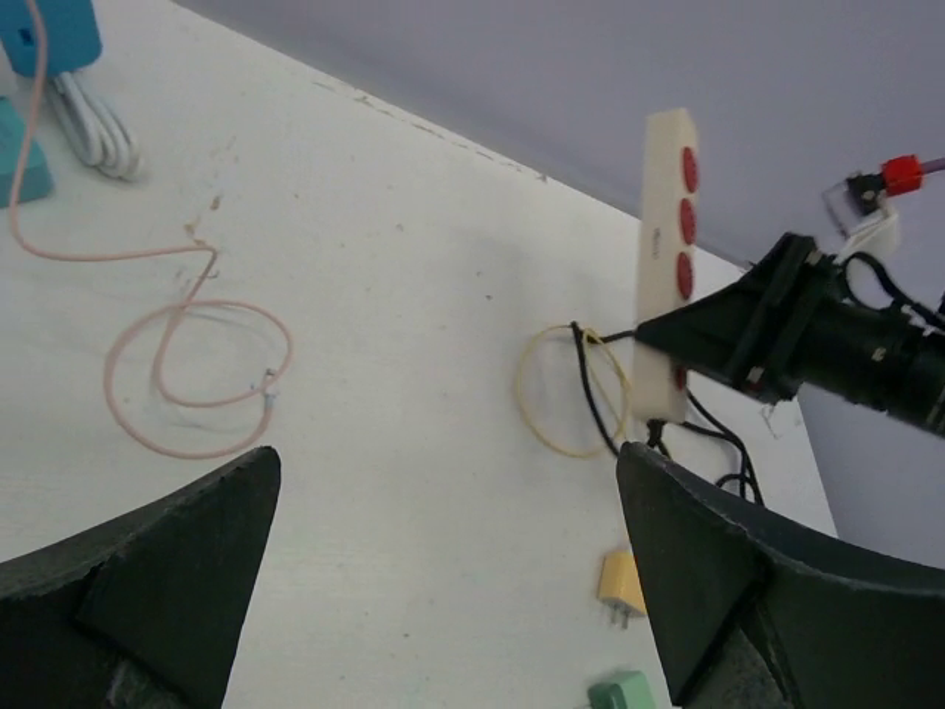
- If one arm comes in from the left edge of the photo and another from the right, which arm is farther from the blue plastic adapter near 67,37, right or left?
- right
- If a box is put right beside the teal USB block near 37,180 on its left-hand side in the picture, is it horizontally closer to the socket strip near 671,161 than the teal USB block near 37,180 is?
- no
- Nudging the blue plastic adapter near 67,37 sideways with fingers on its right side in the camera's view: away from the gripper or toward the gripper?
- away from the gripper
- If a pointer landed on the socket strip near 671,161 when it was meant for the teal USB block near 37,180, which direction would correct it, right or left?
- left
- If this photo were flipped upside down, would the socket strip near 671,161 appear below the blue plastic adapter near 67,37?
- no
